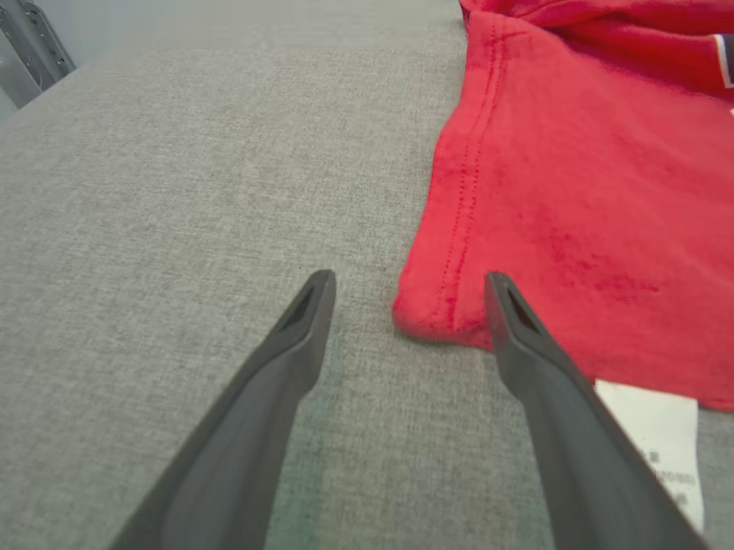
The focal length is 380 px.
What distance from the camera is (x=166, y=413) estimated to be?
4.17 inches

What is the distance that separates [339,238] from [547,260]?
7.0 cm

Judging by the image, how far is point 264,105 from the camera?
18.8cm

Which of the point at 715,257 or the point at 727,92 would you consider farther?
the point at 727,92

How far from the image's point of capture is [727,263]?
110 millimetres

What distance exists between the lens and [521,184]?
130 mm

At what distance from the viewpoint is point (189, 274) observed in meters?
0.130

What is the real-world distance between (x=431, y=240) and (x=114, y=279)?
108mm

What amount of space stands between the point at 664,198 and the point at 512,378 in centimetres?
10.2

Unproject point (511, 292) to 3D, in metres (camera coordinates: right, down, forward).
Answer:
(0.037, 0.004, 0.092)

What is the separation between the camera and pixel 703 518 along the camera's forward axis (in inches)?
3.15

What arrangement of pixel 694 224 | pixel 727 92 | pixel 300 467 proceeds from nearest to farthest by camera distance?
pixel 300 467 → pixel 694 224 → pixel 727 92

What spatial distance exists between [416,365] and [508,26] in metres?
0.167

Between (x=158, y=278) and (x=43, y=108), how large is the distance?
181 millimetres

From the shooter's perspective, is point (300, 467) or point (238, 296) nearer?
point (300, 467)

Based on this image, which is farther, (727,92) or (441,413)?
(727,92)

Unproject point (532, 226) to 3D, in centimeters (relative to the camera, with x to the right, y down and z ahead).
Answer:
(5.7, -1.7, 12.2)

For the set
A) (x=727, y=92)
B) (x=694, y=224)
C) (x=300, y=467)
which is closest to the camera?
(x=300, y=467)

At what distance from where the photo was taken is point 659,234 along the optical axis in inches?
4.48

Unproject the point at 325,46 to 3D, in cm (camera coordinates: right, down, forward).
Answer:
(-2.5, -14.1, 22.6)

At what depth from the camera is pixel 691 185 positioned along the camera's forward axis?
0.421 feet

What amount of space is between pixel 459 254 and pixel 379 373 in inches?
1.78

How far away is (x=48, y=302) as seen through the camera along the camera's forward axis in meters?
0.129
